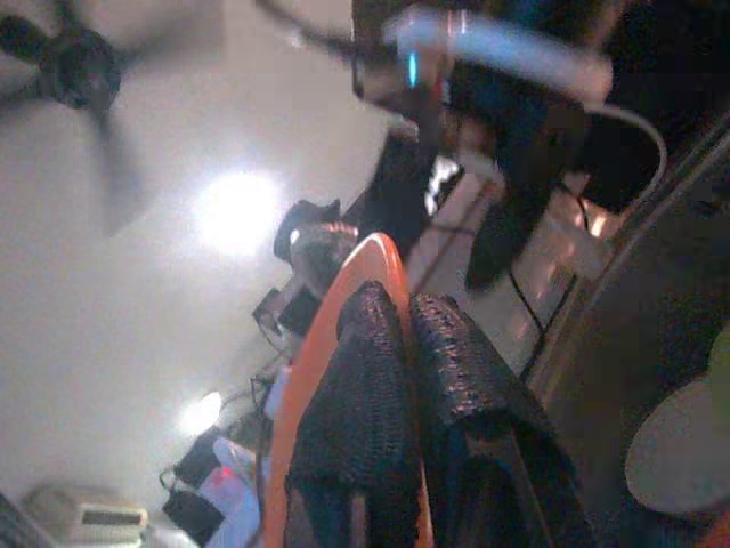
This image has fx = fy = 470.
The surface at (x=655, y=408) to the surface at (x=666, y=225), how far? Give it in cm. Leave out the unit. 20.2
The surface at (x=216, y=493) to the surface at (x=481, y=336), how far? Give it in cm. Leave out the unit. 62.5
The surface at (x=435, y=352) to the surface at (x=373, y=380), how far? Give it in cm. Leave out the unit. 1.2
